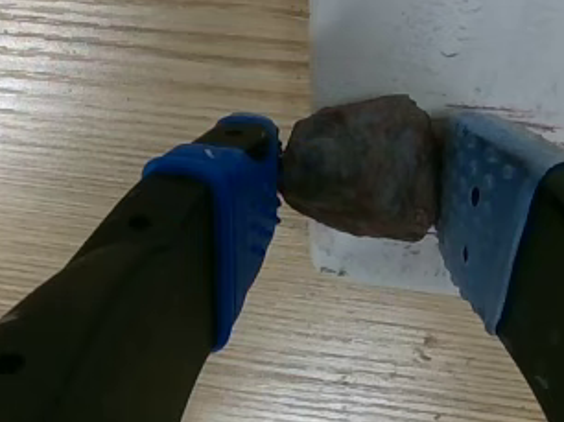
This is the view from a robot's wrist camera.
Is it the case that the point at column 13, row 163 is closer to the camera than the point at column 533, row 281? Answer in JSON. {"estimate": false}
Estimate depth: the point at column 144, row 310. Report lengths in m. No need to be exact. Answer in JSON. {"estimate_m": 0.09}
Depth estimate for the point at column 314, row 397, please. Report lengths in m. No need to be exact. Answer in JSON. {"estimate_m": 0.18}
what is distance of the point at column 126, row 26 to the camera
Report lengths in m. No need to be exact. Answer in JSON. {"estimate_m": 0.13}
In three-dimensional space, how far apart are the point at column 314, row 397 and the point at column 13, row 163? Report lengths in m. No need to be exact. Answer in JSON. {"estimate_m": 0.09}
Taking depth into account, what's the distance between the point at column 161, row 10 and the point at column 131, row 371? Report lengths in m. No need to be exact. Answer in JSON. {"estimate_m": 0.07}
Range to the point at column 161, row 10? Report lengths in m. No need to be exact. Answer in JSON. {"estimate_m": 0.13}
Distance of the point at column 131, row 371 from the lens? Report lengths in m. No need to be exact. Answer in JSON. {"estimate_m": 0.09}
